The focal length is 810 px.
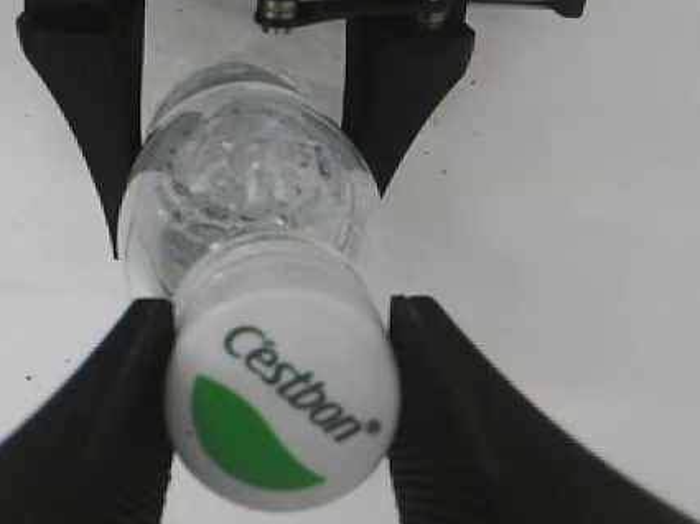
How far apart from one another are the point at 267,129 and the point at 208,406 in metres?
0.071

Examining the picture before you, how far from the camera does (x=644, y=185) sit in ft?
1.004

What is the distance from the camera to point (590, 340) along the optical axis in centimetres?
31.9

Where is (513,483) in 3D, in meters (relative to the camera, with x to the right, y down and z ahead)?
(0.015, 0.020, 0.077)

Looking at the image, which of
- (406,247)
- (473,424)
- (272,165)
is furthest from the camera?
(406,247)

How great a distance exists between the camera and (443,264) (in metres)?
0.299

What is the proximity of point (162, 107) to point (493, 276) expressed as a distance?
0.135 m

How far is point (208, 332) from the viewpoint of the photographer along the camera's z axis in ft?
0.327

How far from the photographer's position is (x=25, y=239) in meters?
0.267

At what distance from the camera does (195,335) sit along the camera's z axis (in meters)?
0.100

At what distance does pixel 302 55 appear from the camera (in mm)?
268

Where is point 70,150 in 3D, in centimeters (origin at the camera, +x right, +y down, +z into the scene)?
(-9.3, -3.7, 26.1)

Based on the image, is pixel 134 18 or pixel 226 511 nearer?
pixel 134 18

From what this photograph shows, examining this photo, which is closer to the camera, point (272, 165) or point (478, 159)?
point (272, 165)

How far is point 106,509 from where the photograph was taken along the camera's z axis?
3.21 inches

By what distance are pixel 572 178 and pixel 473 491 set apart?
236mm

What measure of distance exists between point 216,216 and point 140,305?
0.131 feet

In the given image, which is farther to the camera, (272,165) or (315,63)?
(315,63)

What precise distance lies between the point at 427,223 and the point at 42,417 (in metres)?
0.219

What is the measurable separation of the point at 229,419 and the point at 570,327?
0.234 metres

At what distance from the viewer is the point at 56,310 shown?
0.903ft

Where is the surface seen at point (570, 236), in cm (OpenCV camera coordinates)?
(8.1, -1.0, 30.6)

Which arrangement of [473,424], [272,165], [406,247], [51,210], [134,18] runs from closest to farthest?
[473,424] → [272,165] → [134,18] → [51,210] → [406,247]
